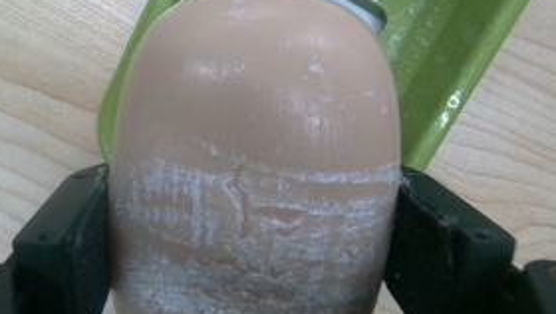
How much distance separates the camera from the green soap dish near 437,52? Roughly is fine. 15 cm
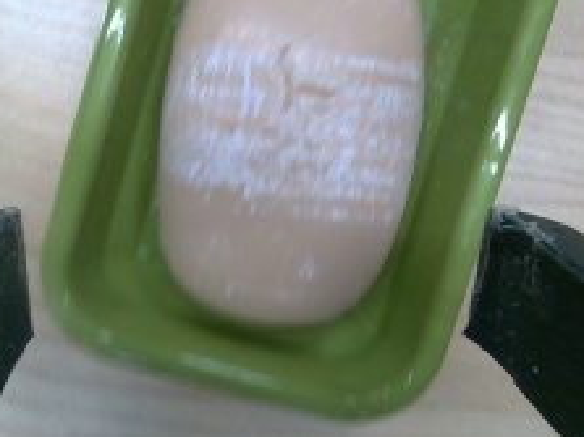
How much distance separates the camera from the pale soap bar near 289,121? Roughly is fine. 12 cm
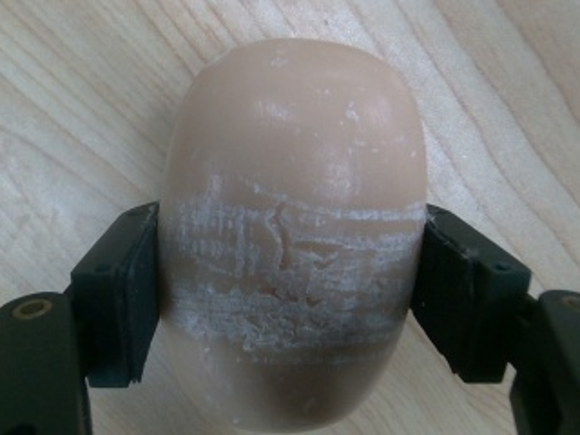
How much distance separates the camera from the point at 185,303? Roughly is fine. 8 cm
